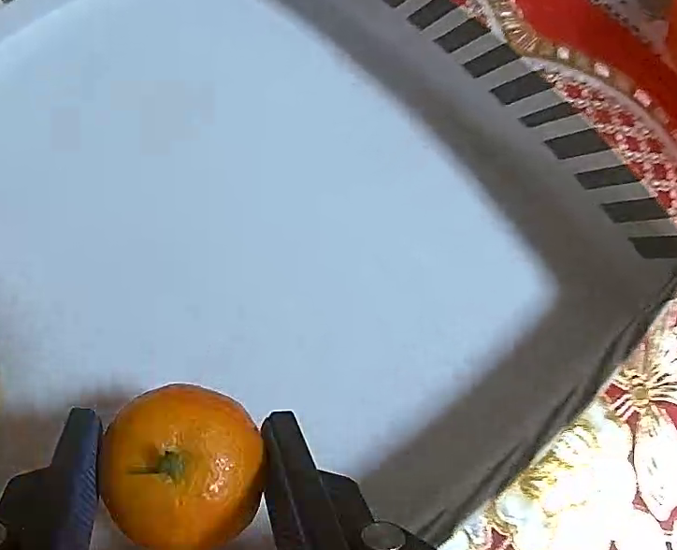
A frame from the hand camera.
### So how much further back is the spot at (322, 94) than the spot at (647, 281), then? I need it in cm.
3.7

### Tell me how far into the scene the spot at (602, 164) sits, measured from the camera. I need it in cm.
14.5

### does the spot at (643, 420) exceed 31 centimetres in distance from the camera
nope

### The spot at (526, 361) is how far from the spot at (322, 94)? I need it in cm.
10.4

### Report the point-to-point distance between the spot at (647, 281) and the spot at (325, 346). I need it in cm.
9.3

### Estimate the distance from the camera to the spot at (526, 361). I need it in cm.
15.4

